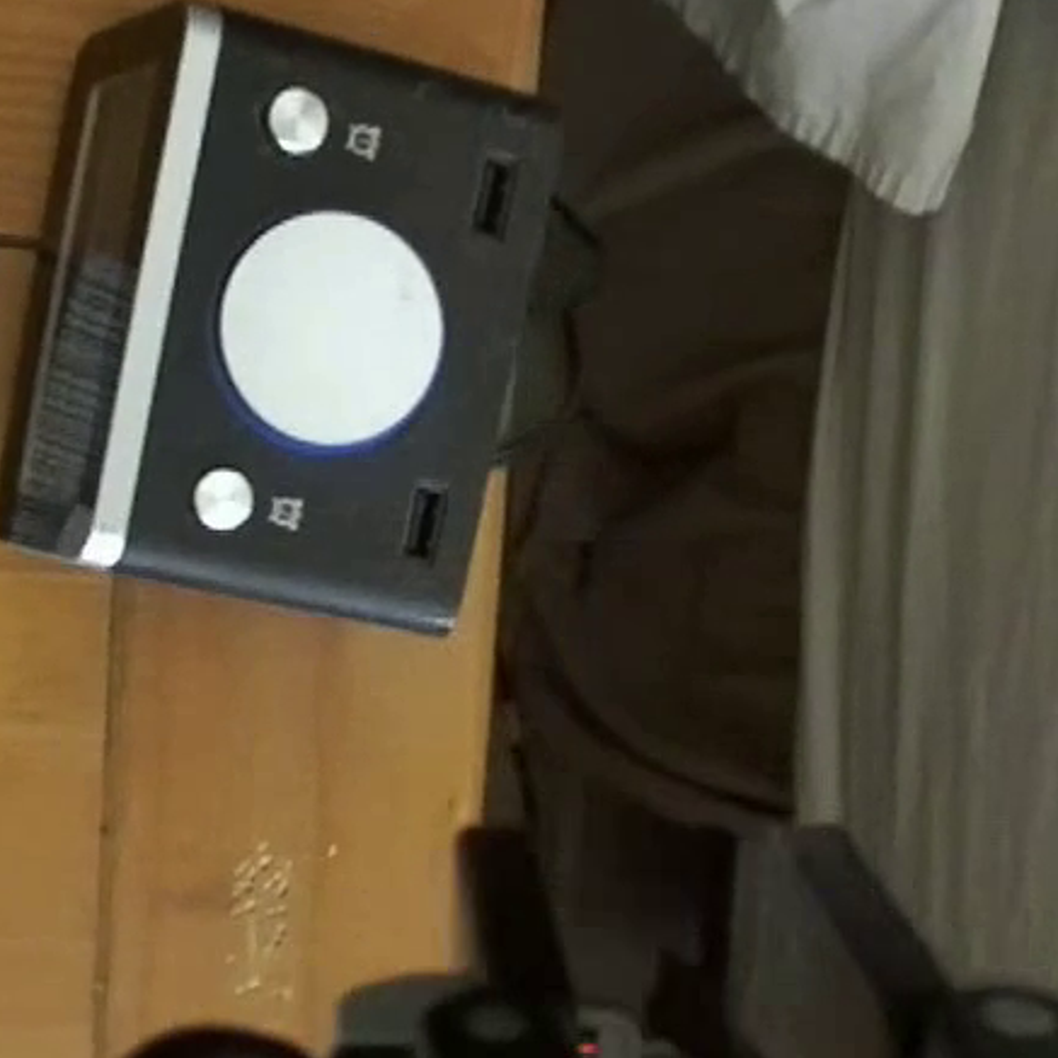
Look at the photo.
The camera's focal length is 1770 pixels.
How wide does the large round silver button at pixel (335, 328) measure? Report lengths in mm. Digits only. 39
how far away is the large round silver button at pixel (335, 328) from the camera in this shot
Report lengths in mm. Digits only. 306
